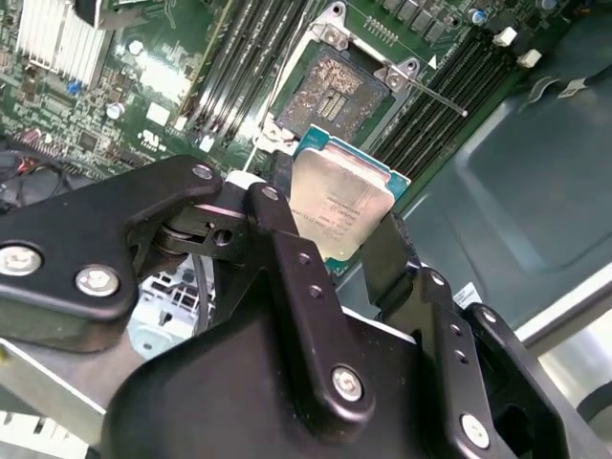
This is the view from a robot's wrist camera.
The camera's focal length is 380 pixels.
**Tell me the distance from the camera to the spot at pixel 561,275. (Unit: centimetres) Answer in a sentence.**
The range from the camera to the spot at pixel 561,275 is 15.0 cm.

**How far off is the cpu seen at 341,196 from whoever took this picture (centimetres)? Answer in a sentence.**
The camera is separated from the cpu seen at 341,196 by 14.7 cm.

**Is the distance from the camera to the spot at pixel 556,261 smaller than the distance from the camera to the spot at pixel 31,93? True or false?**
true

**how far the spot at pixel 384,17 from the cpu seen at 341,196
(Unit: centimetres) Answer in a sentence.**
The actual distance between the spot at pixel 384,17 and the cpu seen at 341,196 is close to 13.5 cm.

